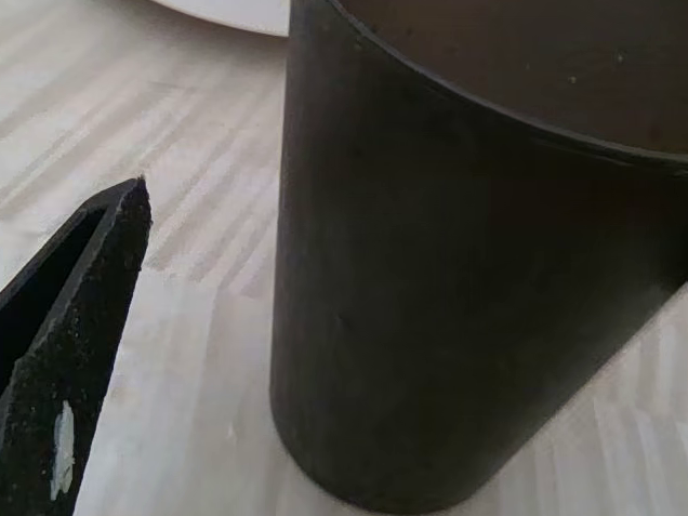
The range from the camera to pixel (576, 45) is 12.8 centimeters.
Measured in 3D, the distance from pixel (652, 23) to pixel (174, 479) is 14.3 centimeters.
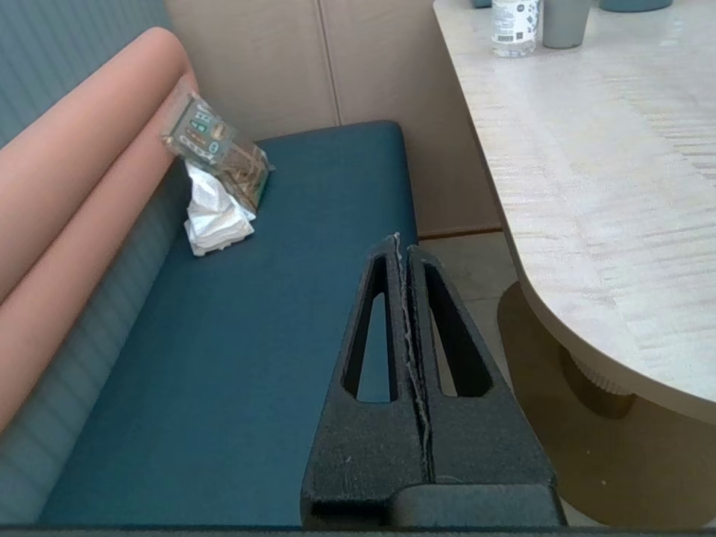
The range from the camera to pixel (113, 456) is 71.1 centimeters.
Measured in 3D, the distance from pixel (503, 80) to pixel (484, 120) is 14.9 centimeters.
